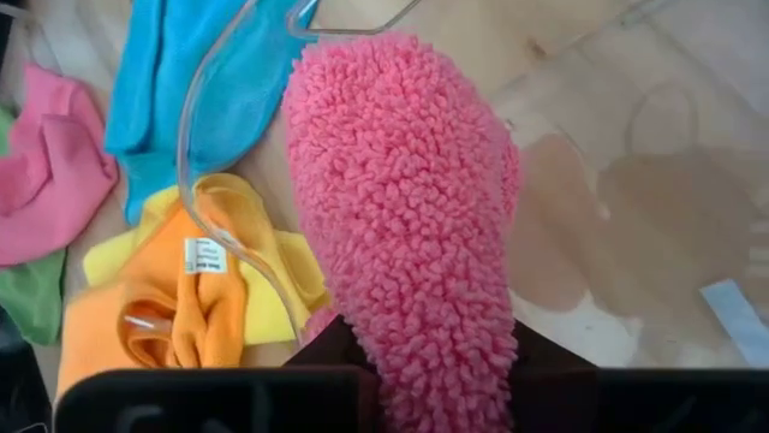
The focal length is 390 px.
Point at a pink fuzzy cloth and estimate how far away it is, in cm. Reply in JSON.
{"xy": [403, 194], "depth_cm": 7.0}
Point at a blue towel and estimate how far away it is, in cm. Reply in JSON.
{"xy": [198, 84], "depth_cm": 26.0}
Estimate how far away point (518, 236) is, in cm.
17.0
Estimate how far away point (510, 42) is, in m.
0.169
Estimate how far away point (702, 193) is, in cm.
13.5
